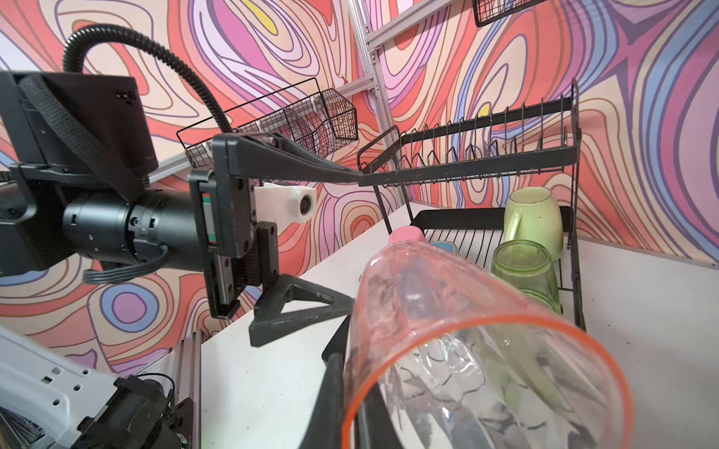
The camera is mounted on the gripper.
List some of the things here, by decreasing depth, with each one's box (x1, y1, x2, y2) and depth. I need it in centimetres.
- black wire basket: [176, 78, 358, 168]; 67.3 cm
- pink cup: [389, 226, 426, 244]; 43.8 cm
- light green mug: [504, 187, 563, 262]; 38.6 cm
- green glass cup: [491, 240, 562, 314]; 31.0 cm

